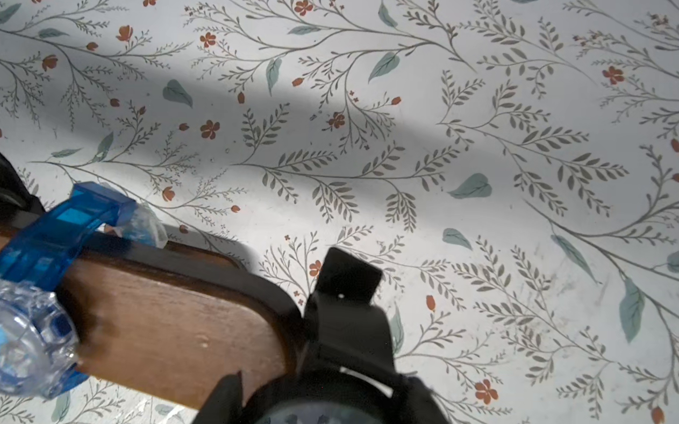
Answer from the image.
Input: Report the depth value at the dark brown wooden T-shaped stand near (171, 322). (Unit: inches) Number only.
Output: 4.8
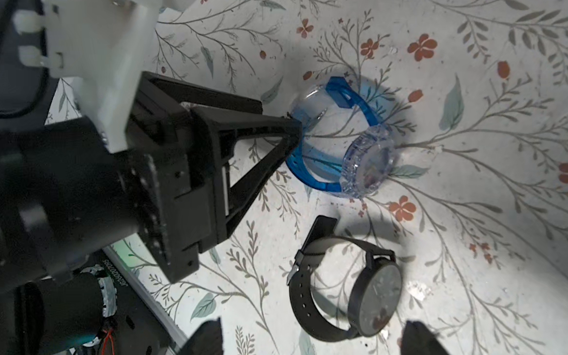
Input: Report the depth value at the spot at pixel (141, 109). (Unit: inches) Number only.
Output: 5.6
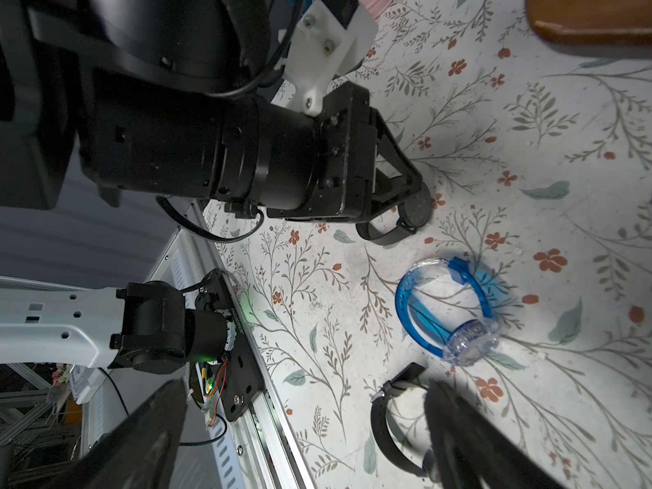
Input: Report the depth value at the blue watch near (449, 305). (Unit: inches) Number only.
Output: 9.3
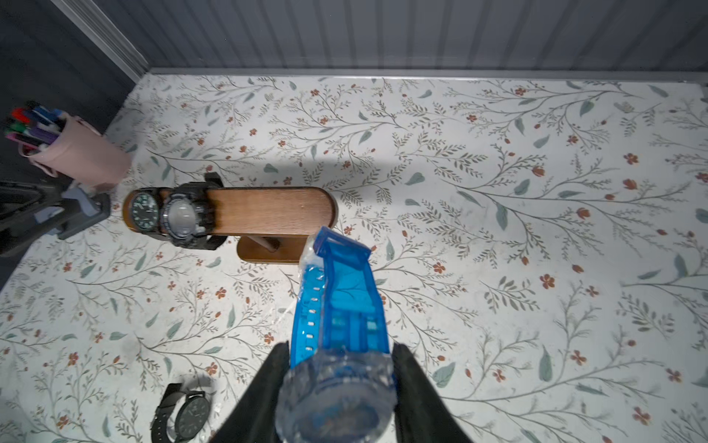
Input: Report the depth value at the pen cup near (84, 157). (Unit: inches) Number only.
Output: 18.0
